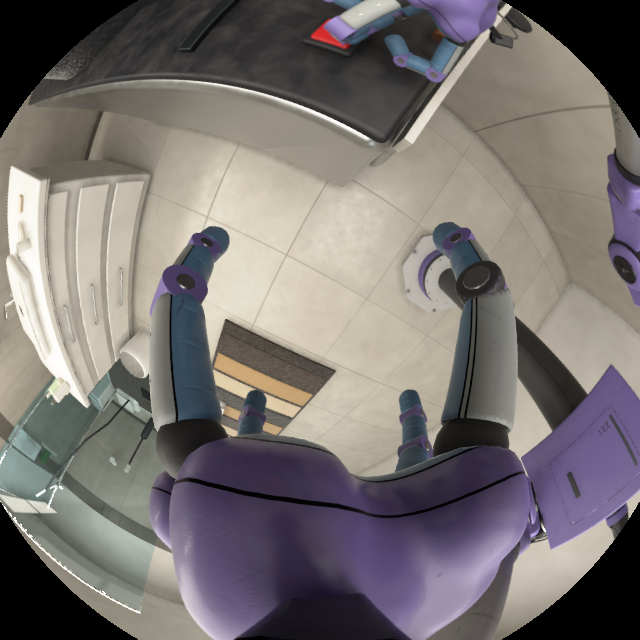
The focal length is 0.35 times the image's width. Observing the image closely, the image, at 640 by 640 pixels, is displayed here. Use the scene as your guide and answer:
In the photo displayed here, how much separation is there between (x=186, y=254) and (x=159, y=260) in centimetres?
162.9

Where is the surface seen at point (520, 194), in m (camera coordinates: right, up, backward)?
(1.339, 0.838, -0.871)

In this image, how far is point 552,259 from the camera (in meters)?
1.043

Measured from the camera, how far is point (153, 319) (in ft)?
0.209

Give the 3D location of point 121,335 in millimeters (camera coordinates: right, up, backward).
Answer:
(-1729, -135, -1381)

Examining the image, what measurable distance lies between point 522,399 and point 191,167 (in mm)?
3024

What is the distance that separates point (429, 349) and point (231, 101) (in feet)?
5.683

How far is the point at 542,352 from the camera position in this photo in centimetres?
42.2

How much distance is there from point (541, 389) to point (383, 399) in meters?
1.534

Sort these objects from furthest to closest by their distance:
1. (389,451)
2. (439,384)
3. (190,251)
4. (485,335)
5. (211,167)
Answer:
(389,451) > (439,384) > (211,167) > (190,251) > (485,335)

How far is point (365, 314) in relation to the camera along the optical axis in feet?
4.596

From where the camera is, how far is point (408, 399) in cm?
19.1

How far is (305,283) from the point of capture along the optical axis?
1313 mm

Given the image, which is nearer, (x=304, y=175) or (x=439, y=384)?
(x=304, y=175)

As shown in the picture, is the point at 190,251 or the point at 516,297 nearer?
the point at 190,251

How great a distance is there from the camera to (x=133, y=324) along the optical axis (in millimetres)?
1554

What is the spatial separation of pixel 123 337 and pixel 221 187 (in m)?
1.551

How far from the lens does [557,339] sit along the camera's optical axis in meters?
1.128

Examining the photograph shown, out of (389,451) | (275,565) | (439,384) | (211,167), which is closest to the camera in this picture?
(275,565)

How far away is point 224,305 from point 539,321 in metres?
2.694

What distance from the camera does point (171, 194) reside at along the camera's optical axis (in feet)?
3.342

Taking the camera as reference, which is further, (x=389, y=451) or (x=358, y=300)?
(x=389, y=451)

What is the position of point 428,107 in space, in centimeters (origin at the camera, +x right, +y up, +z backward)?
(14.8, 29.1, -17.6)
